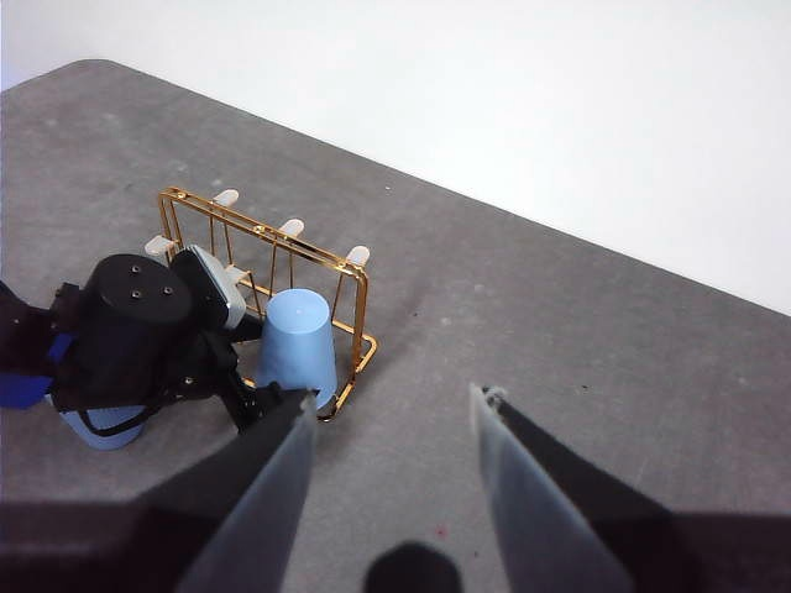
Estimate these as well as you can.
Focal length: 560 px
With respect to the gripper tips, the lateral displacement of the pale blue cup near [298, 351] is 0.093 m to the left.
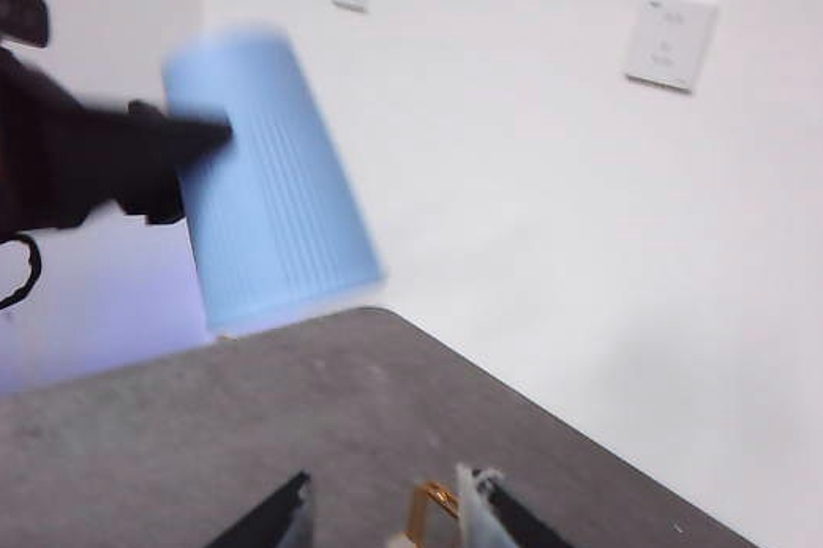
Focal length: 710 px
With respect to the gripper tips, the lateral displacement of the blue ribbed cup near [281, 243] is 0.043 m to the left.
